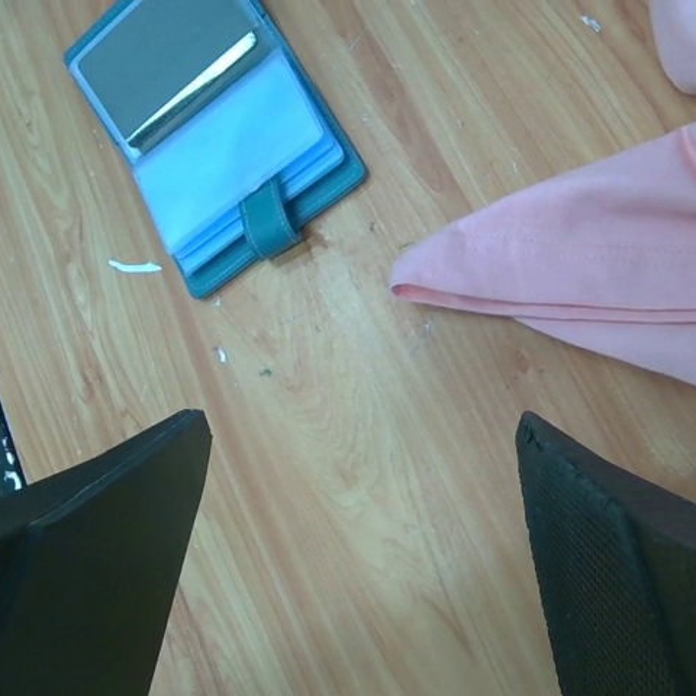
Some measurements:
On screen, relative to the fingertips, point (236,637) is lower.
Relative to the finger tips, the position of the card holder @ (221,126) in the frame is higher.
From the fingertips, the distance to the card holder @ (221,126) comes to 20.1 cm.
